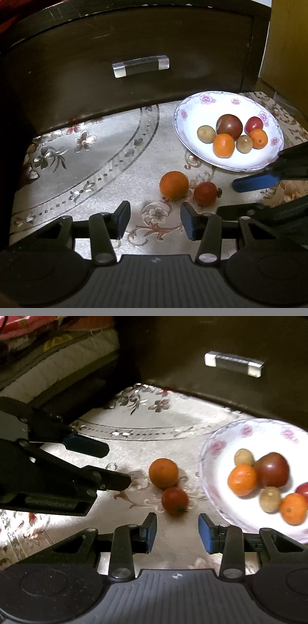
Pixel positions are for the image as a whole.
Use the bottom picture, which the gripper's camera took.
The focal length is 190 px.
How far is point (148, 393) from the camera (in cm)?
37.7
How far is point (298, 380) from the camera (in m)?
0.205
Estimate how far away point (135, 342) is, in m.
0.328
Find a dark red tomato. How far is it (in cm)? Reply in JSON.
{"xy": [271, 469], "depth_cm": 18.0}
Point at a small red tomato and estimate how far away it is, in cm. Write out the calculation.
Pixel: (175, 501)
Opposite edges: (161, 501), (189, 501)
Size in pixels = 189 − 161 = 28 px
Physical size ≈ 2.9 cm
Depth = focal length × physical size / size in pixels = 190 × 2.9 / 28 = 19.7 cm
